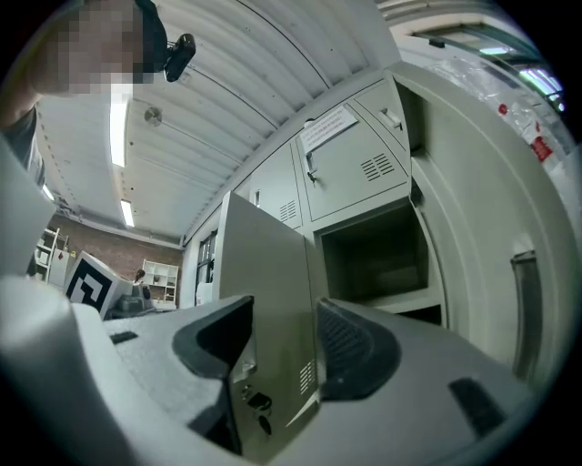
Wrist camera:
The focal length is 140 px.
Checking pixel (x=181, y=120) against pixel (x=378, y=167), the farther from the camera turns out to be pixel (x=181, y=120).
The camera is separated from pixel (x=344, y=328) by 0.06 meters.
The Euclidean distance from pixel (x=401, y=207) to pixel (x=344, y=328) measures 0.31 meters.
Checking pixel (x=268, y=150) against pixel (x=193, y=280), the farther from the camera turns out to be pixel (x=193, y=280).
